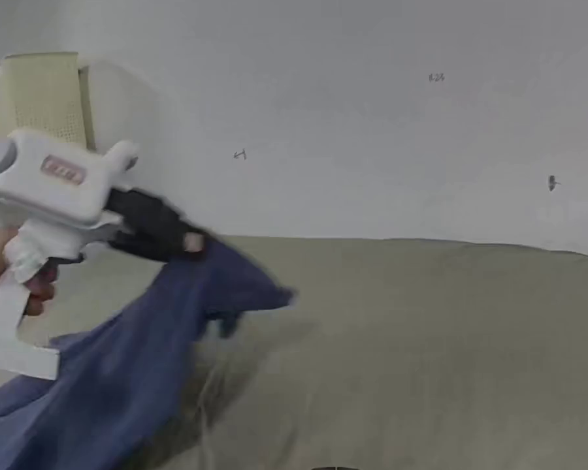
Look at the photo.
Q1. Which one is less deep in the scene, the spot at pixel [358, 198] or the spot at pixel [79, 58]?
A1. Should be the spot at pixel [358, 198].

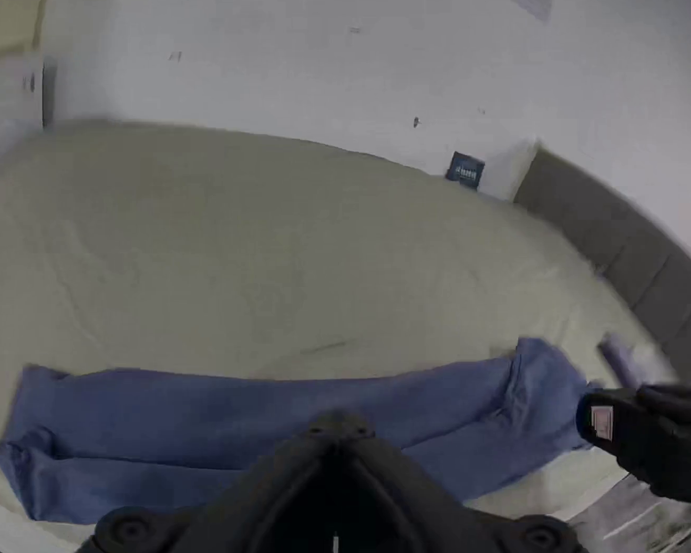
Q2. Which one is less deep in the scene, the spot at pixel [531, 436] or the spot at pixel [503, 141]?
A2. Should be the spot at pixel [531, 436].

